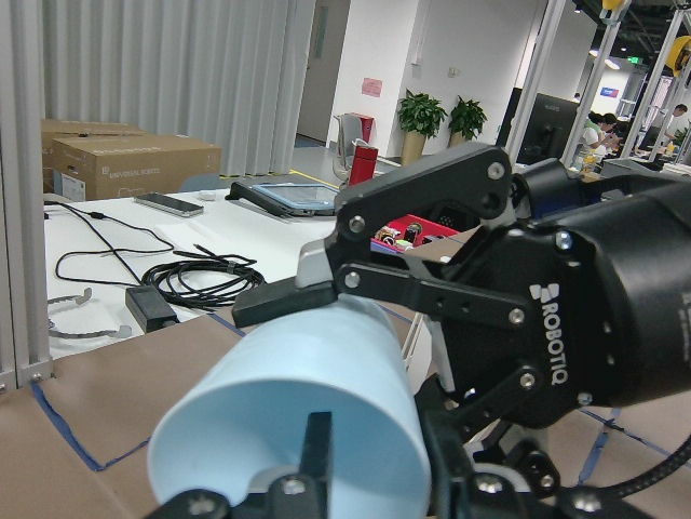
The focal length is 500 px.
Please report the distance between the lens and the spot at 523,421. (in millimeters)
191 mm from the camera.
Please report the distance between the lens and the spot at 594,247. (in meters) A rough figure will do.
Somewhere near 0.16 m.
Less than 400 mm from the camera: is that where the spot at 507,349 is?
Yes.
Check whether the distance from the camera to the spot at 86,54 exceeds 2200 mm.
Yes.
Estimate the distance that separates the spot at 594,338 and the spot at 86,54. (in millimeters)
Roughly 3789 mm.
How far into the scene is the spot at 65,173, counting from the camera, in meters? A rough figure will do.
About 2.75 m from the camera.
